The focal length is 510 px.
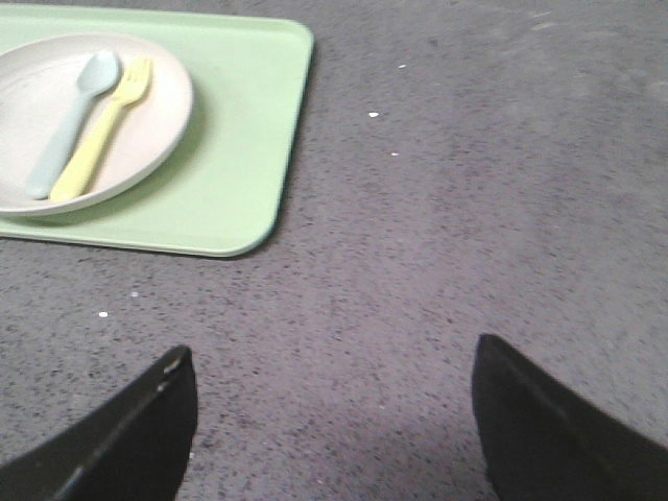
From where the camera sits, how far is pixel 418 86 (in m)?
0.448

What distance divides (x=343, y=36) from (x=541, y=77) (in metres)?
0.183

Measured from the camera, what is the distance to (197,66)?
46.1cm

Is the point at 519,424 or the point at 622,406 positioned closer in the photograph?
the point at 519,424

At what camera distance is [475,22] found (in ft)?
1.645

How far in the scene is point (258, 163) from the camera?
392 millimetres

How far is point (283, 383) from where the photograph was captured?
0.297 metres

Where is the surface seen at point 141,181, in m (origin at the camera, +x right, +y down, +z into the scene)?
(-0.140, -0.043, 0.383)

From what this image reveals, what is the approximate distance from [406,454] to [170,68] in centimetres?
34.4

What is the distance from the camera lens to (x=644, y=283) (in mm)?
333

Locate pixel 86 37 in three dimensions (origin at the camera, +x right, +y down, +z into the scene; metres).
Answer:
(-0.213, -0.175, 0.452)

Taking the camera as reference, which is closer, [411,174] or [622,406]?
[622,406]

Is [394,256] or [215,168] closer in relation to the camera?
[394,256]

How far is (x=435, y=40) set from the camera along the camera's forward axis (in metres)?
0.486

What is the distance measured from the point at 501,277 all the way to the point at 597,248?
2.81 inches

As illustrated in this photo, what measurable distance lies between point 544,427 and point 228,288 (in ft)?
0.888

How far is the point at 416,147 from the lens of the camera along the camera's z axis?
405 millimetres
